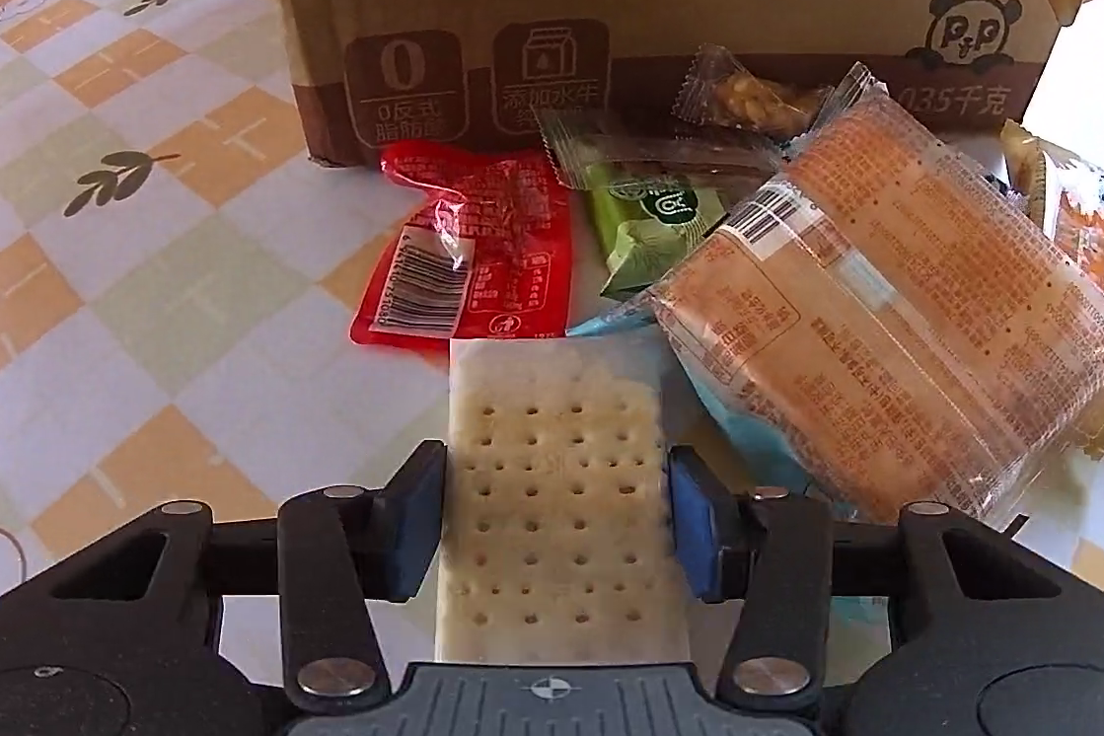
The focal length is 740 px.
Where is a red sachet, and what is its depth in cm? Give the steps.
Pixel: (480, 261)
Edge pixels: (392, 243), (571, 256)
Apparent size = sqrt((571 - 392)**2 + (256 - 243)**2) = 179 px
Real size ~ 5.3 cm
Depth = focal length * real size / apparent size = 740 * 5.3 / 179 = 21.9 cm
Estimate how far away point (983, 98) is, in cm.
24.9
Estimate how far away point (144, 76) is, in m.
0.29
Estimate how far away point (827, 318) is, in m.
0.14
